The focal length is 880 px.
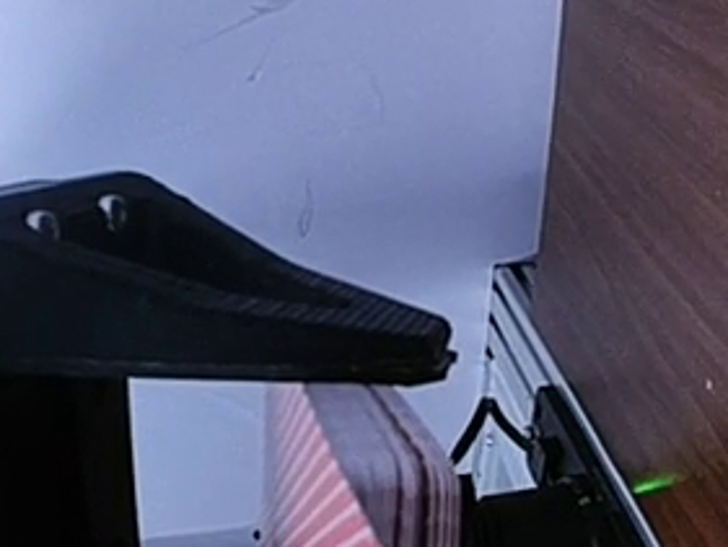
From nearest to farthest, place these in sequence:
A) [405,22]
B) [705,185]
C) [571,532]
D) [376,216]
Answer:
[705,185] → [571,532] → [405,22] → [376,216]

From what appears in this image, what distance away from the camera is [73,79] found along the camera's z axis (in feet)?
1.670

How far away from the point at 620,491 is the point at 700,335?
0.129m

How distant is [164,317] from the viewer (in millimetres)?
118

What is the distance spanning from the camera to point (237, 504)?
693 mm

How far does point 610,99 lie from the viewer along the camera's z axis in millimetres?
428

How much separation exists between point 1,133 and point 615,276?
14.79 inches

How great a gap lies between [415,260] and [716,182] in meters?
0.301

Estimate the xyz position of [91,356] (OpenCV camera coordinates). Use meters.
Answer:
(-0.038, 0.011, 0.117)

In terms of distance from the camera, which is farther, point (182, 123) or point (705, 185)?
point (182, 123)

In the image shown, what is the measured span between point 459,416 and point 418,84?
0.287 metres

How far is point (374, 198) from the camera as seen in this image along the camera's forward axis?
1.927 ft

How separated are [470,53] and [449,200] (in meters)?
0.106

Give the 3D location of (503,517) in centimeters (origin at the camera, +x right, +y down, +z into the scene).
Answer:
(7.5, 12.9, 45.3)

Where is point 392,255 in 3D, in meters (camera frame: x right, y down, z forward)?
(0.020, -0.013, 0.613)

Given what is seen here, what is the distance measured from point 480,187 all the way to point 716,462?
0.289 m

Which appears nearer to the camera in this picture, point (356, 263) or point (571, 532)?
point (571, 532)

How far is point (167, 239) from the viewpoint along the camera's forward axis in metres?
0.157

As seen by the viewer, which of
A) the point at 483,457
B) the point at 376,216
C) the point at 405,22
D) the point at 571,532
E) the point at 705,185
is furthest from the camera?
the point at 483,457

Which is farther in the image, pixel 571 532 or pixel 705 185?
pixel 571 532

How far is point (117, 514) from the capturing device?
0.180m

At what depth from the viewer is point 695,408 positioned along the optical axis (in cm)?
36.9

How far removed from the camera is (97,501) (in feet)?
0.564
